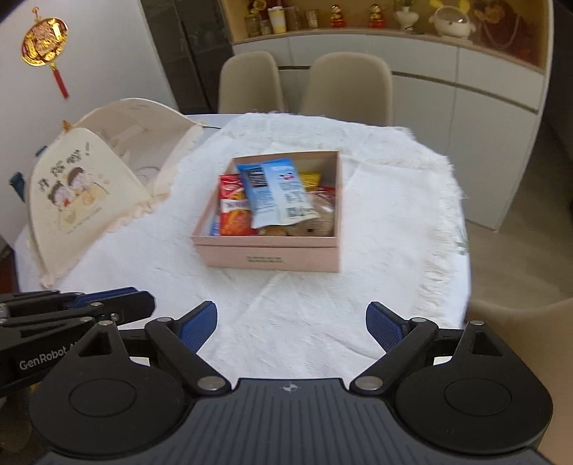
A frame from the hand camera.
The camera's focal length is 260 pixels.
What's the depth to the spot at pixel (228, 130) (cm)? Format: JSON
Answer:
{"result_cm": 70.8}
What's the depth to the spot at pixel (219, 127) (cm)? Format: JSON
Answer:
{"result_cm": 77.7}
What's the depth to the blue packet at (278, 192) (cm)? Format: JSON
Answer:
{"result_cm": 37.7}
